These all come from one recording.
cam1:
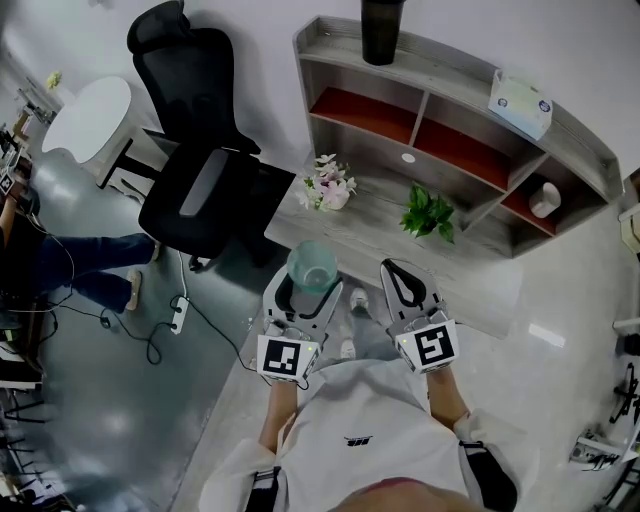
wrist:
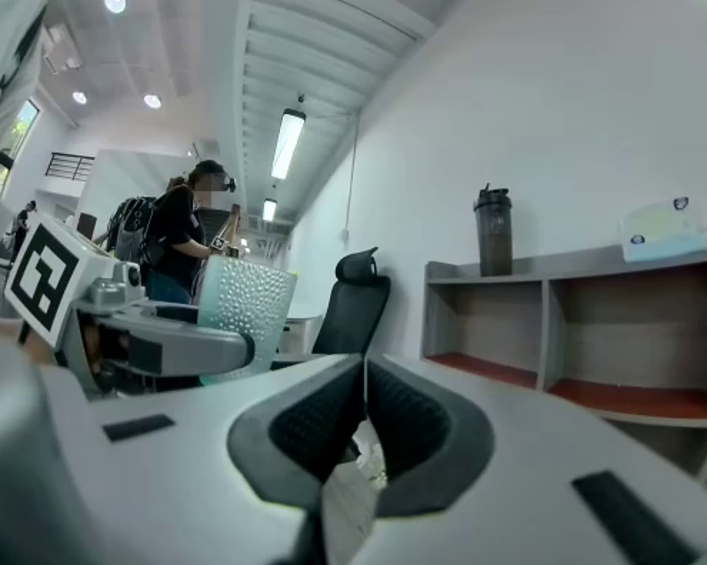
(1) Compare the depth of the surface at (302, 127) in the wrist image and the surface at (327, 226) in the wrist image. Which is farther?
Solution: The surface at (327, 226) in the wrist image
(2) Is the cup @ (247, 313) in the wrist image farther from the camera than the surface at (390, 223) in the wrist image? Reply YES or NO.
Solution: NO
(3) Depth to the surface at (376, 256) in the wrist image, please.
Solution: Roughly 1105 mm
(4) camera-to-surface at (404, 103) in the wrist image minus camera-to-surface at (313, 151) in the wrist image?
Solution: Roughly -1332 mm
